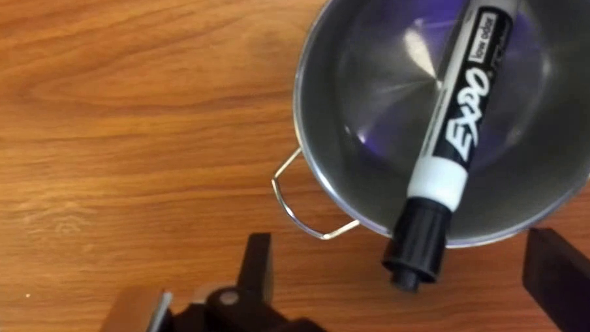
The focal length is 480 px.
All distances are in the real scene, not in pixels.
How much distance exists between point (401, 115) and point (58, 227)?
0.207 metres

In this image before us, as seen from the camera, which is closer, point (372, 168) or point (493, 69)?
point (493, 69)

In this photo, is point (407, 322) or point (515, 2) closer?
point (515, 2)

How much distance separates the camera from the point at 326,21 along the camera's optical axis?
15.7 cm

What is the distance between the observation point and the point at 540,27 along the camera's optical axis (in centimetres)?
18.9

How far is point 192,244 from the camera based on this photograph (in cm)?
26.7

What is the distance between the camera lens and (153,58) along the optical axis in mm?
244

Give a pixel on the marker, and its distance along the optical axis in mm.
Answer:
[455, 129], 162 mm

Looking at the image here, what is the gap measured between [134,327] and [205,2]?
17.1 centimetres

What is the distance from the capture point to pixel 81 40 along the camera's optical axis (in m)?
0.251

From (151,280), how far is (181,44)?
0.442ft

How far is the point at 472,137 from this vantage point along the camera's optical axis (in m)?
0.163

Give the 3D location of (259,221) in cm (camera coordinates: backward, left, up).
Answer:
(-25.3, 1.9, -3.0)

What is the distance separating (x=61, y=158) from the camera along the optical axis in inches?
10.69

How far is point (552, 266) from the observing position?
0.453 ft

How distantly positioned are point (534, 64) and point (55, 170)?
0.249 meters

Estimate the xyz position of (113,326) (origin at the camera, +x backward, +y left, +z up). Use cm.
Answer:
(-10.1, 3.8, -3.4)

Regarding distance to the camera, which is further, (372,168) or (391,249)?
(372,168)
